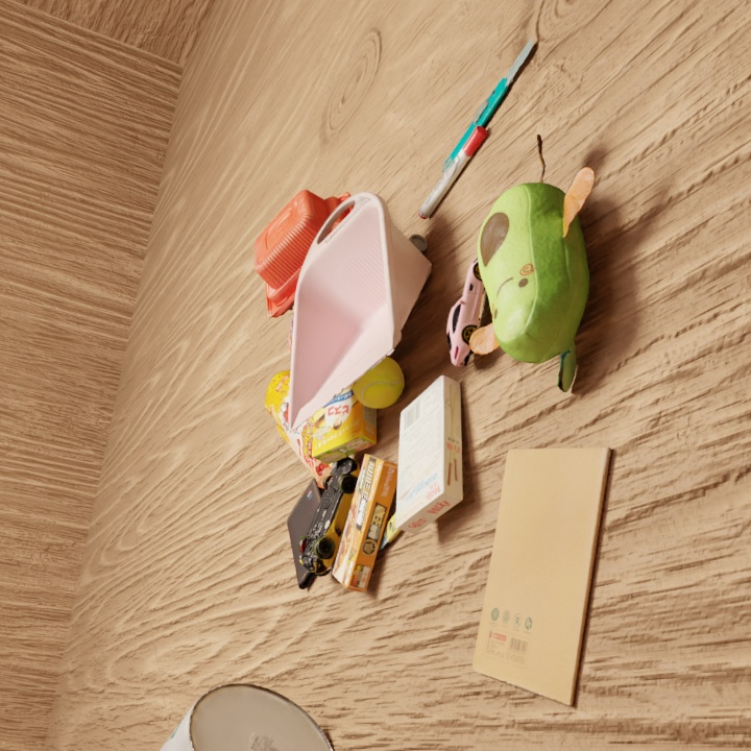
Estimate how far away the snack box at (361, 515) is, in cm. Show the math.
Opposite edges: (384, 459), (349, 589)
True size ≈ 16.0 cm
Size in pixels = √((384 - 349)² + (589 - 459)²) = 135 px
Focal length ≈ 960 px
Distance from the camera = focal length × true size / size in pixels = 960 × 16.0 / 135 = 113.8 cm
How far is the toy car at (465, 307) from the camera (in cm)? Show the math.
Opposite edges: (477, 262), (452, 365)
True size ≈ 11.3 cm
Size in pixels = √((477 - 452)² + (365 - 262)²) = 106 px
Distance from the camera = focal length × true size / size in pixels = 960 × 11.3 / 106 = 102.3 cm
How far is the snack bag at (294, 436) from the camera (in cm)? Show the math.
Opposite edges: (274, 375), (322, 486)
True size ≈ 17.2 cm
Size in pixels = √((322 - 274)² + (486 - 375)²) = 121 px
Distance from the camera = focal length × true size / size in pixels = 960 × 17.2 / 121 = 136.5 cm
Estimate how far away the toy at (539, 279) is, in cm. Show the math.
Opposite edges: (584, 167), (566, 391)
True size ≈ 21.0 cm
Size in pixels = √((584 - 566)² + (391 - 167)²) = 225 px
Distance from the camera = focal length × true size / size in pixels = 960 × 21.0 / 225 = 89.6 cm
